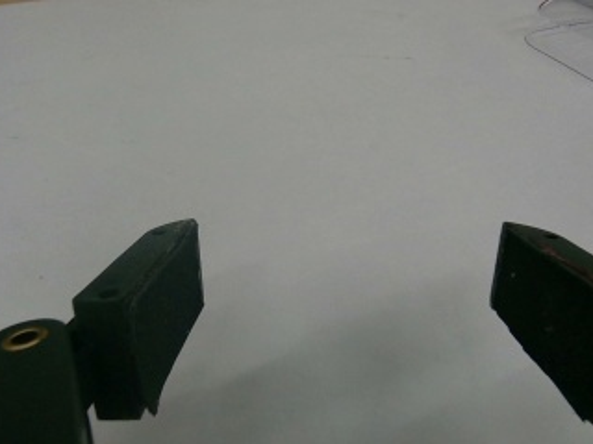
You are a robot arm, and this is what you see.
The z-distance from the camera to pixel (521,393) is 11.5 cm.
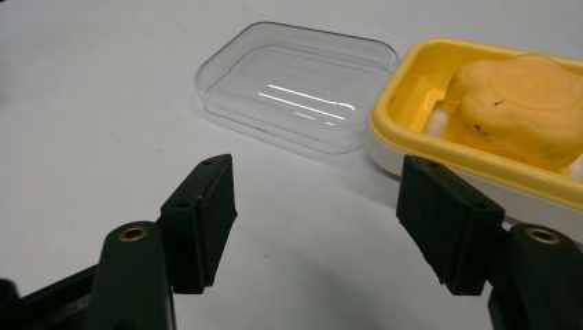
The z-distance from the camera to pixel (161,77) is 25.3 cm.
